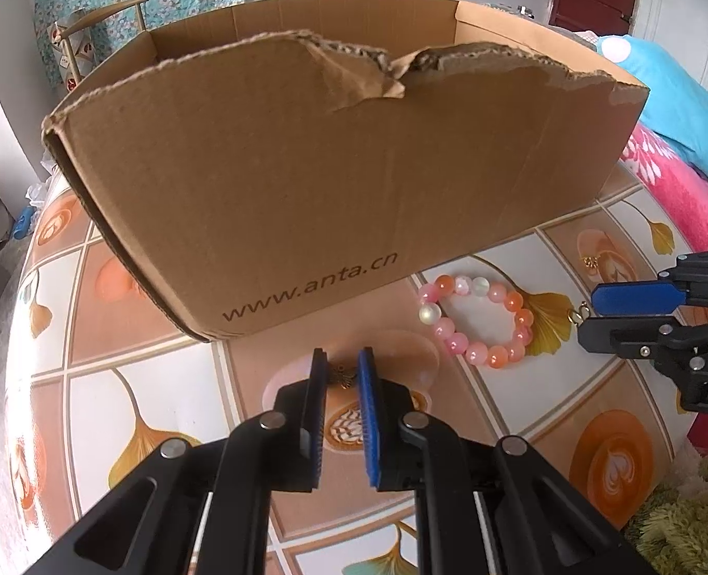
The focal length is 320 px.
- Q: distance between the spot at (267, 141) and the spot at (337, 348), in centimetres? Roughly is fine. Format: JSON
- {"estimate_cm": 9}
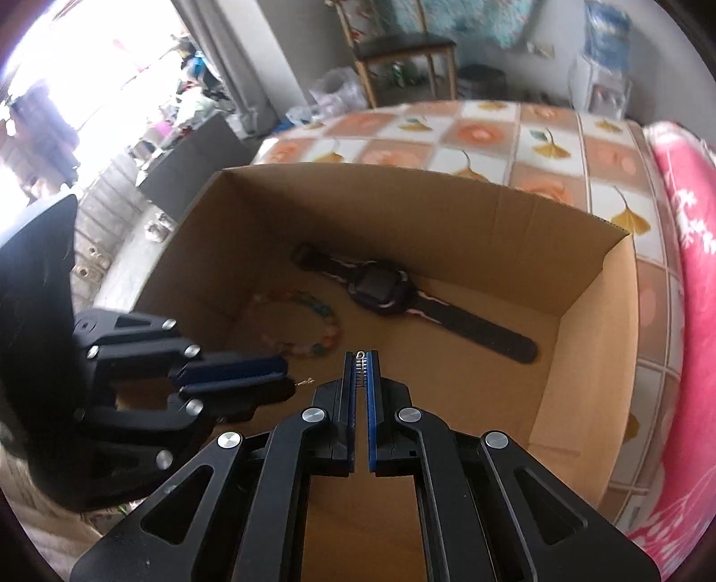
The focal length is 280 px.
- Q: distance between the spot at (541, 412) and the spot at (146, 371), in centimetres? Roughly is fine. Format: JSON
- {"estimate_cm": 25}
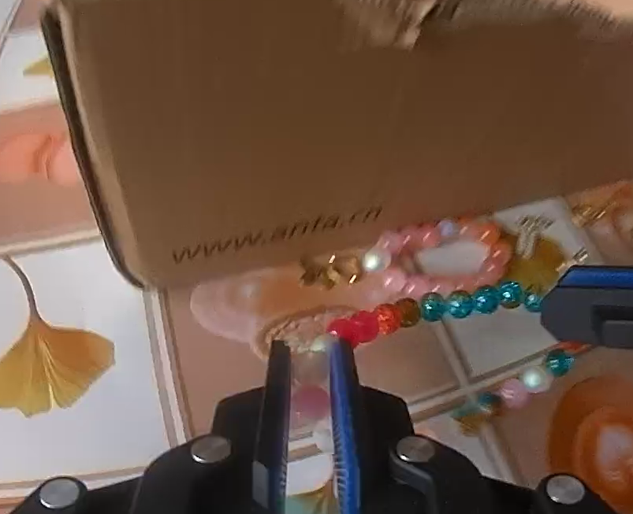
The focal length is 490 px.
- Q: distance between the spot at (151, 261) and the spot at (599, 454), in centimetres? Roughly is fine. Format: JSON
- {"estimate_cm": 18}
